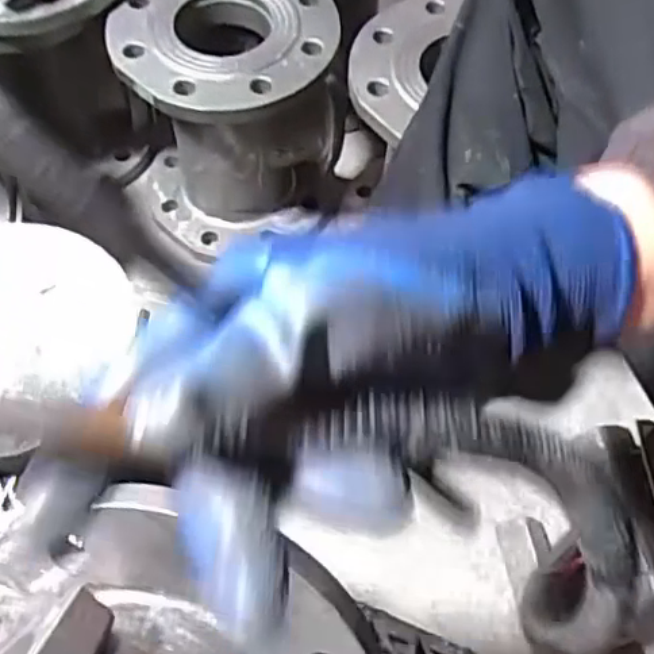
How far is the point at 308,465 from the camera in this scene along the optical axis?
0.229 m

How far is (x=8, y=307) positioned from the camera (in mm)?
484

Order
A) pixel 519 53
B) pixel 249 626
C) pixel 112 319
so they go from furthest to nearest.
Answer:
pixel 112 319, pixel 519 53, pixel 249 626

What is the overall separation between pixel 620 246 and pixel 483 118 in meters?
0.240

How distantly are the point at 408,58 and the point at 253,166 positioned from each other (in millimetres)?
179

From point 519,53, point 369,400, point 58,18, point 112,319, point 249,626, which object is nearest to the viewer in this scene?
point 249,626

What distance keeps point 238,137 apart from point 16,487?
0.366 m

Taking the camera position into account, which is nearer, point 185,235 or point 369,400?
point 369,400

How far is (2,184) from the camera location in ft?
2.332

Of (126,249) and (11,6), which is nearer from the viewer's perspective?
(11,6)

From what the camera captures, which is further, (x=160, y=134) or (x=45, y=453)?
(x=160, y=134)

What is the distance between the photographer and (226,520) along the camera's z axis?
21.5cm

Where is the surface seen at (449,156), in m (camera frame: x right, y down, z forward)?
(0.079, -0.110, 0.499)

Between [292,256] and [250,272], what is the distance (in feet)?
0.044

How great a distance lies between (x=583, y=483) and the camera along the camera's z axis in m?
0.279

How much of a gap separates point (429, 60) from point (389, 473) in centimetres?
50.7

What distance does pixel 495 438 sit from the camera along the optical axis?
251 mm

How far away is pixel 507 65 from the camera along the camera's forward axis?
0.437 metres

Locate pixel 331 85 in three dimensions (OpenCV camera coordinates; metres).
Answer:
(0.004, -0.222, 0.710)

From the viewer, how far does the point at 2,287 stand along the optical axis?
490 mm

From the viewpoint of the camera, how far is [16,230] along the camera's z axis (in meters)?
0.511

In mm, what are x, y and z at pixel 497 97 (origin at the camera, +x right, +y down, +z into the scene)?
(100, -134, 454)
